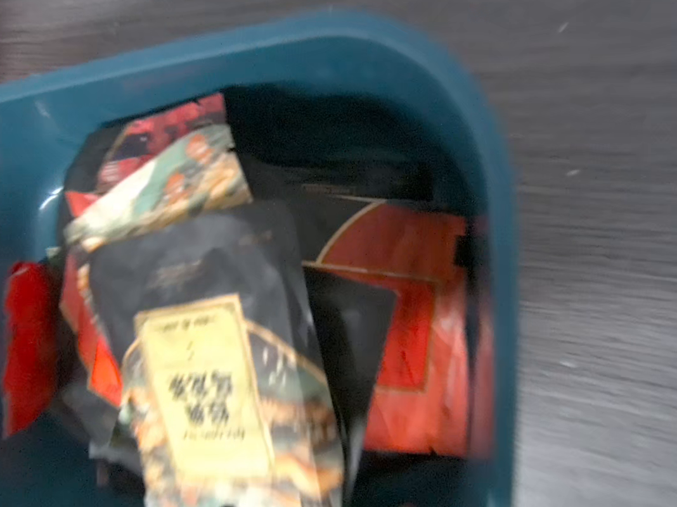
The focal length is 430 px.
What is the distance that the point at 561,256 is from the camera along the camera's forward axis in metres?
0.15

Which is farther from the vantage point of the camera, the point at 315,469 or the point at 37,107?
the point at 37,107

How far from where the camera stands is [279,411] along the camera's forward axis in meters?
0.11

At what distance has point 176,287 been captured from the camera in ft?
0.41

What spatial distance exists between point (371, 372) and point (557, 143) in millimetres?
102

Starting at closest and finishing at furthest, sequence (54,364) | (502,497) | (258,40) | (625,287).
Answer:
(502,497) → (258,40) → (625,287) → (54,364)

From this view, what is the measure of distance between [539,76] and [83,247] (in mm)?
172

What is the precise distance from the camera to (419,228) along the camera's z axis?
14.1 centimetres

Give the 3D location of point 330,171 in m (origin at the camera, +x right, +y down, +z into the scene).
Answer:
(-0.003, -0.028, 0.163)

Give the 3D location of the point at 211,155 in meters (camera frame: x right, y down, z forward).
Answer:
(-0.040, -0.028, 0.134)

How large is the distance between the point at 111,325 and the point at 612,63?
18.6cm

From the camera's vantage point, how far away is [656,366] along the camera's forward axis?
0.481ft

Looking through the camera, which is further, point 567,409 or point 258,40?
point 567,409

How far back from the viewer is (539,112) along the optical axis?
0.16 meters

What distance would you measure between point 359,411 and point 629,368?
3.95 inches

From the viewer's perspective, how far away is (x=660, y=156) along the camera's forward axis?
0.14 metres

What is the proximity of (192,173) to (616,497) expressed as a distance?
0.18 meters

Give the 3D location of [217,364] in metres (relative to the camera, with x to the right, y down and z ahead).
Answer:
(-0.035, 0.030, 0.120)

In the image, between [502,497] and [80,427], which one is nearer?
[502,497]

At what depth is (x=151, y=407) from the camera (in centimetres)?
13.2

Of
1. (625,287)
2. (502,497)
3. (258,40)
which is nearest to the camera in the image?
(502,497)

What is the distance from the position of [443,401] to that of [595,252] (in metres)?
0.07

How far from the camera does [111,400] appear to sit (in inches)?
6.59
